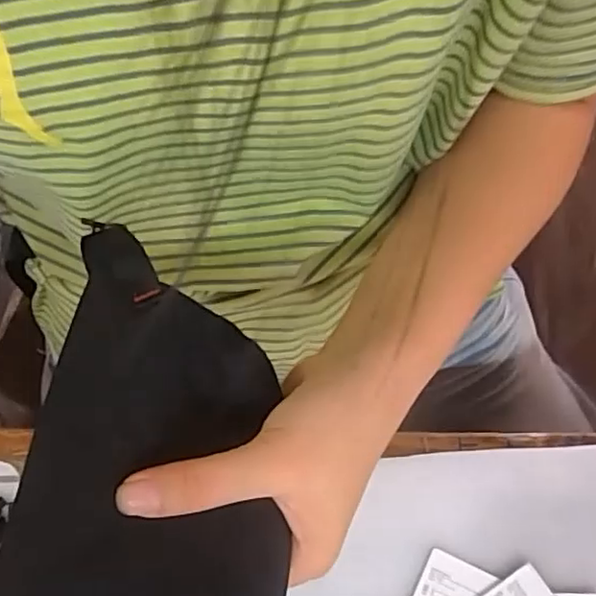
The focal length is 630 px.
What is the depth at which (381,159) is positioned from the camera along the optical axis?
11.88 inches

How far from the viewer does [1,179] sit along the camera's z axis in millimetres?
387

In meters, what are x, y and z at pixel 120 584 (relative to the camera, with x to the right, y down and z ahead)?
(-0.058, 0.093, 0.191)

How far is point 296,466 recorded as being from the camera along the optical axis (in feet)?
0.708

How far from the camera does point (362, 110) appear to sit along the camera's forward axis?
27.6 centimetres

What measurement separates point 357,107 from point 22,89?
13.1 centimetres

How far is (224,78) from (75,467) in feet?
0.519

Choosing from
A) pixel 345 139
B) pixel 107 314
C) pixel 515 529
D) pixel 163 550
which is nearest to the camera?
pixel 163 550

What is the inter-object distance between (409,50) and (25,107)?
0.148m

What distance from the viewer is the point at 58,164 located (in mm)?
280

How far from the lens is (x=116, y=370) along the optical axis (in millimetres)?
235

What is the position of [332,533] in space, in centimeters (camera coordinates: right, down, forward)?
(1.3, 9.0, 22.9)

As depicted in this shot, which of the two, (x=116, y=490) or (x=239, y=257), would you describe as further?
(x=239, y=257)

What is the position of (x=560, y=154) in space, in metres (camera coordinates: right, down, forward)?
(0.133, -0.070, 0.343)

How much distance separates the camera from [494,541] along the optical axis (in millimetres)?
380

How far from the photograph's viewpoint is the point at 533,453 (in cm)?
40.7

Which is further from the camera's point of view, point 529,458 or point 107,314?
point 529,458

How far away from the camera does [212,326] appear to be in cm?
25.5

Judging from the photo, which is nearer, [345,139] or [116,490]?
[116,490]

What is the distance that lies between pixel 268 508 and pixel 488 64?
206mm

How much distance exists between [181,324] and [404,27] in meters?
0.138

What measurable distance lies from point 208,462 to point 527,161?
231mm

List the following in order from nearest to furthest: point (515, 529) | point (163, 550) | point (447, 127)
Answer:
point (163, 550) < point (447, 127) < point (515, 529)
